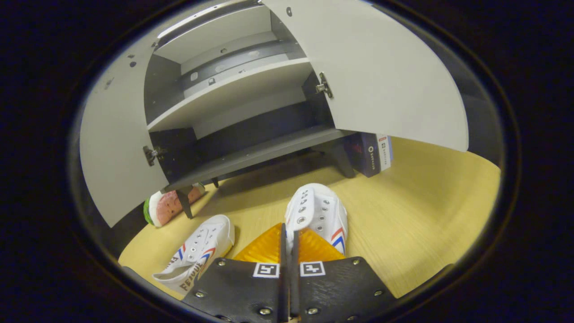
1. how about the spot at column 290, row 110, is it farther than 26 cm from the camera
yes
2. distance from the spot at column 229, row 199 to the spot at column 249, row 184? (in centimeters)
10.2 cm
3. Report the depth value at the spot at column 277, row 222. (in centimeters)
25.6 cm
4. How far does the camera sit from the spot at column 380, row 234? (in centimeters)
14.7 cm
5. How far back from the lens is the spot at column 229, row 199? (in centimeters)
41.7 cm
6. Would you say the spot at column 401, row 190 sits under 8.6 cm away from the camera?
no
